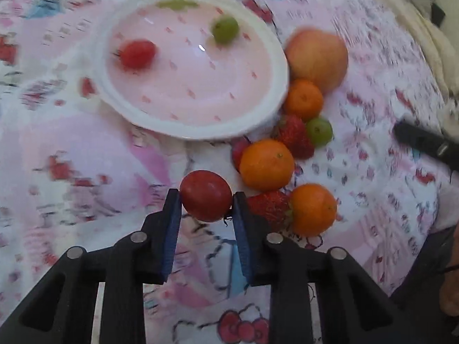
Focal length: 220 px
the small red tomato located at (205,193) width	3.1 cm
the plate distance from lens	20.1 cm
distance the small red tomato located at (205,193) to the plate located at (199,90)	11.6 cm
